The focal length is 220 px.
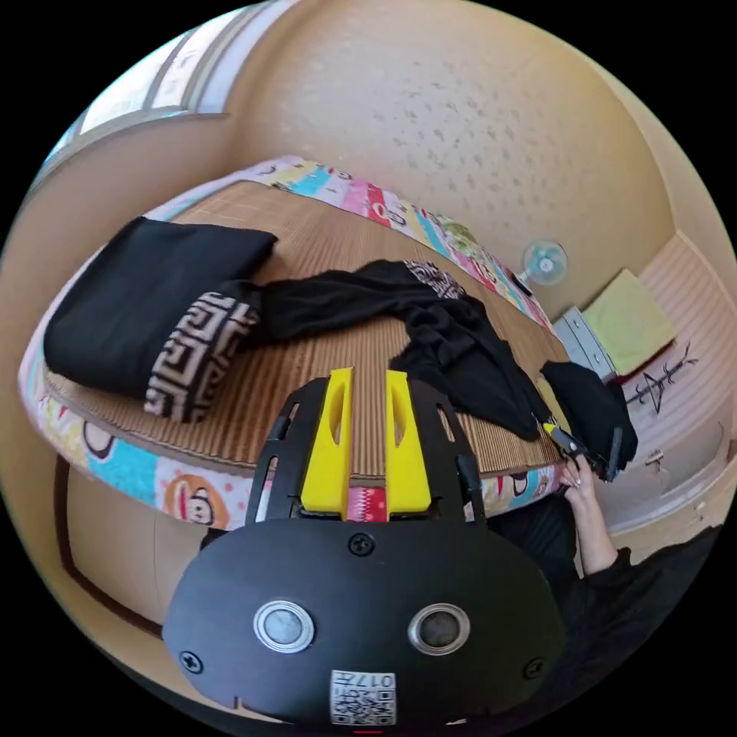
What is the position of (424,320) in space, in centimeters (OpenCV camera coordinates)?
(12.1, -13.1, 47.6)

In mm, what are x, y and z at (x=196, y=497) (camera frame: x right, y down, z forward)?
(-198, 136, 174)

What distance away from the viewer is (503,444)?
41.4 cm

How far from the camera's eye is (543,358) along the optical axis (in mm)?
893

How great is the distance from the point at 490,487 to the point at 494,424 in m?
0.147

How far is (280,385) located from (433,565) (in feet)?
0.921

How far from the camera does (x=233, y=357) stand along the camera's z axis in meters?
0.266

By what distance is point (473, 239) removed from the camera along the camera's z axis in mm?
1270

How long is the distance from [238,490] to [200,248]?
1.234ft

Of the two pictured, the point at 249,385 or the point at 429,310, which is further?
the point at 429,310

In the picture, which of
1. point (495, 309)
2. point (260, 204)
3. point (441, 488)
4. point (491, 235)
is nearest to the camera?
point (441, 488)

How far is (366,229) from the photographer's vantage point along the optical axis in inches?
26.84

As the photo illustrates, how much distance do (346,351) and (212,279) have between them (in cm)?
23.9

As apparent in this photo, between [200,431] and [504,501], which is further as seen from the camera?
[504,501]

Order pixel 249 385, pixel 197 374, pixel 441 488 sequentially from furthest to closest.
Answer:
pixel 249 385 → pixel 197 374 → pixel 441 488

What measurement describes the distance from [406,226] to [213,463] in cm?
114.1

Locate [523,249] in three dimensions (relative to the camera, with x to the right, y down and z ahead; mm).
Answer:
(1343, -1144, 1444)

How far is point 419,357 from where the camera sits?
0.414 meters

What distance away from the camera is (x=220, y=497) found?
0.615 ft

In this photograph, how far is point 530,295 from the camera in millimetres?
1466

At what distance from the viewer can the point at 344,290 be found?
1.334 ft

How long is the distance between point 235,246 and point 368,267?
33.9 cm

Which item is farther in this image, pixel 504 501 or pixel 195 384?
pixel 504 501
